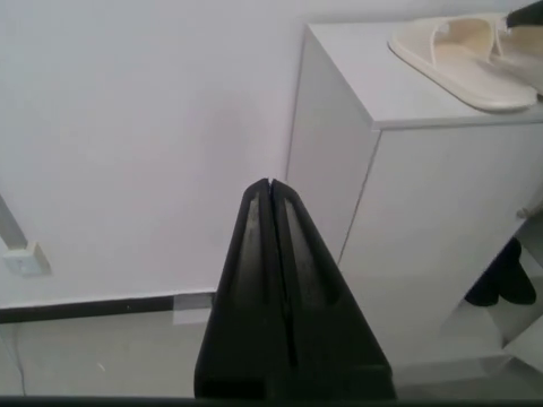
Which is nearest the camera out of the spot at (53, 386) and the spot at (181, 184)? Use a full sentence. Of the spot at (181, 184) and the spot at (53, 386), the one nearer the lens is the spot at (181, 184).
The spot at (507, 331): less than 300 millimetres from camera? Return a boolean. False
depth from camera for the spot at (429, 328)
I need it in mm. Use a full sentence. The camera sees the spot at (429, 328) at a depth of 597 millimetres.
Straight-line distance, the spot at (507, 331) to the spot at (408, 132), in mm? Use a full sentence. The spot at (507, 331) and the spot at (408, 132) are 609 millimetres apart.
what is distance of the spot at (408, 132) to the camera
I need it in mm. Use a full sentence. The depth of the spot at (408, 132) is 297 millimetres.
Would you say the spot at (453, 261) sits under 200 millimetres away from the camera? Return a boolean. False
